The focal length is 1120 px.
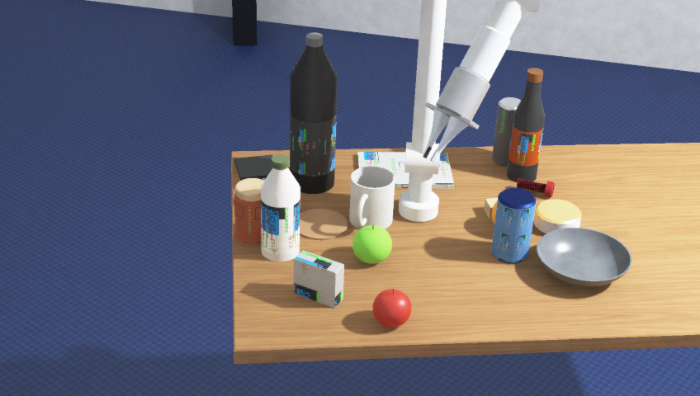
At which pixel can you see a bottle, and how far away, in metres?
[313,119], 2.073 metres

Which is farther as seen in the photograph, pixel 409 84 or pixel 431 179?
pixel 409 84

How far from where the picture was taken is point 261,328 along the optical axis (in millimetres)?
1803

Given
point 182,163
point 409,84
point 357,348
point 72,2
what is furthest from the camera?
point 72,2

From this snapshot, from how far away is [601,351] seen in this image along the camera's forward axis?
3.250 metres

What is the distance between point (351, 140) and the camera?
427.8cm

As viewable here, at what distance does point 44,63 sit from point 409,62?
5.146 feet

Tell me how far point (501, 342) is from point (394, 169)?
1.779 ft

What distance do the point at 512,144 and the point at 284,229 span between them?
53.2cm

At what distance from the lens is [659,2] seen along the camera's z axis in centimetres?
478.6

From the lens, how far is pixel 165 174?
4.018 meters

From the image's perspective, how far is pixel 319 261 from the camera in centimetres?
184.4

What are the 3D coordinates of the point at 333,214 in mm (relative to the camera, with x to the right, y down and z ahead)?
(-32, 32, 2091)

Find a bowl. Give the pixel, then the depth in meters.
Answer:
(584, 256), 2.002 meters

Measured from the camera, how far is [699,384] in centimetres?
314.1

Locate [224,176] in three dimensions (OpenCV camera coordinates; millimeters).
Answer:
(-449, -76, 4018)

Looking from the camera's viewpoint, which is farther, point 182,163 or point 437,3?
point 182,163

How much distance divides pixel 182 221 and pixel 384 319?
6.790 ft

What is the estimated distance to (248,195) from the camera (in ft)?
6.402
